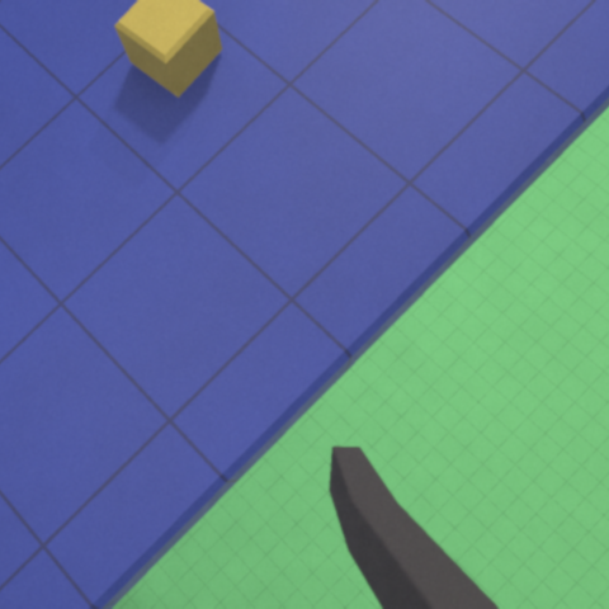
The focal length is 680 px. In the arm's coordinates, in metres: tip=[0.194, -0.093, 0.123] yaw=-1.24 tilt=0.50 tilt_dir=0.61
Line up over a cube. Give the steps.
Cube: at (170, 39)
Going straight down, the gripper lands at: (192, 466)
Offset right in the picture ≈ -0.007 m
Offset up in the picture ≈ 0.104 m
Picture right, in the arm's axes = (cos(yaw), sin(yaw)) = (cos(-1.24), sin(-1.24)) = (0.325, -0.946)
Picture up, in the arm's axes = (-sin(yaw), cos(yaw)) = (0.946, 0.325)
Move = offset right × picture right + offset up × picture up = -0.007 × (0.325, -0.946) + 0.104 × (0.946, 0.325) = (0.096, 0.040) m
Goal = tip + move = (0.194, -0.093) + (0.096, 0.040) = (0.290, -0.053) m
Distance to move = √(0.096² + 0.040²) = 0.104 m
Lined up before moving (within 0.02 m)? 0.104 ≥ 0.02, so no
